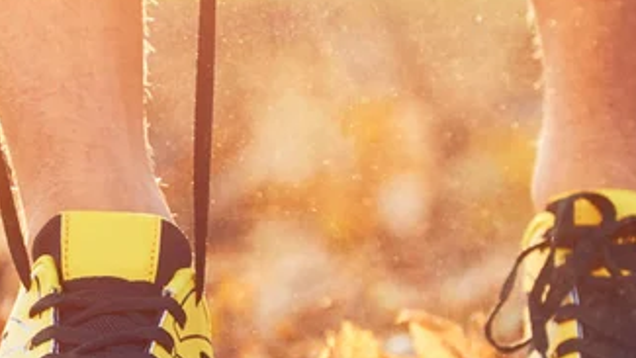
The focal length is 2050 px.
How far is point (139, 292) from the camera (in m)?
0.932
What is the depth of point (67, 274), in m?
0.933
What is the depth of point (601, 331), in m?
0.955
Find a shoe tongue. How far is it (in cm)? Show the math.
Location: (114, 247)
Edges: (34, 241), (188, 253)
Apparent span = √((188 − 34)² + (253 − 241)²) = 154 px
Actual span ≈ 7.1 cm
Distance = focal length × actual span ÷ apparent span = 2050 × 7.1 ÷ 154 = 94.5 cm
